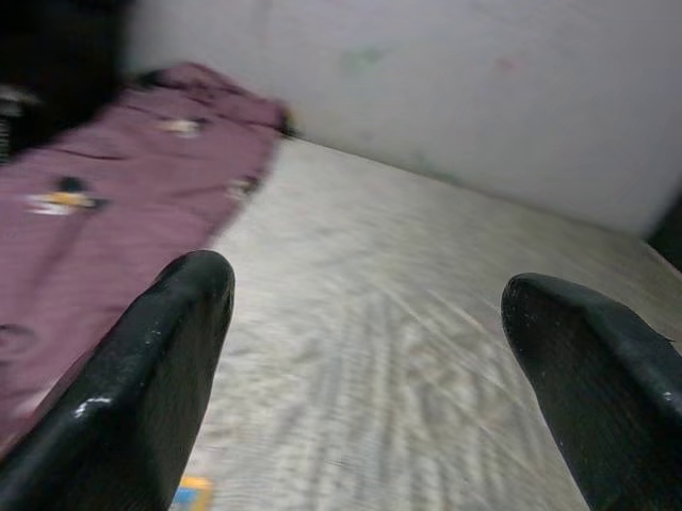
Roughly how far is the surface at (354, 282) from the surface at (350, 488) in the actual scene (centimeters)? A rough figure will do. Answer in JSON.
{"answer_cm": 38}
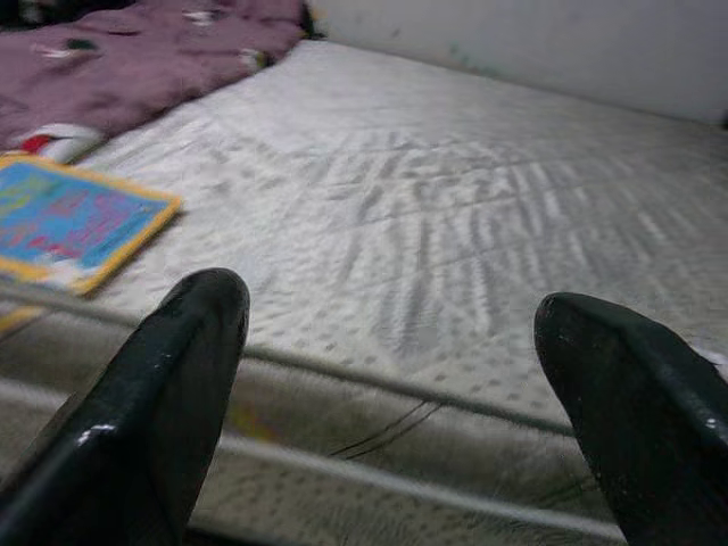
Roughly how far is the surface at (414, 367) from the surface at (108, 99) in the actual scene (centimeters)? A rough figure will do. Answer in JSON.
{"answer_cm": 55}
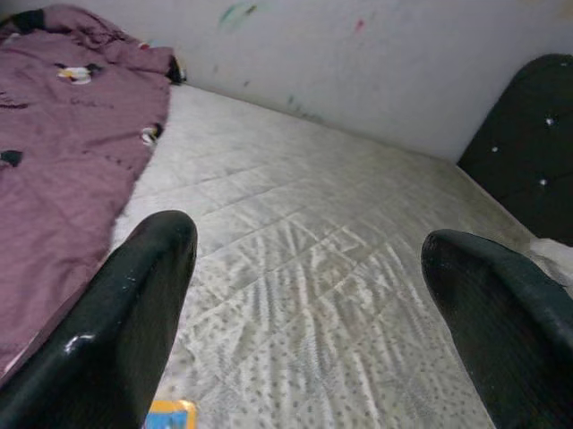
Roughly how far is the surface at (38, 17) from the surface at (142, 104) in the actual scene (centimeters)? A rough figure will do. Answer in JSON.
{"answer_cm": 45}
